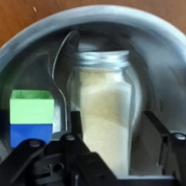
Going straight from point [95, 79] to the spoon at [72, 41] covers 3 centimetres.
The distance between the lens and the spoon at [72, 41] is 18 centimetres.
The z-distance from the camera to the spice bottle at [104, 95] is 17 centimetres.
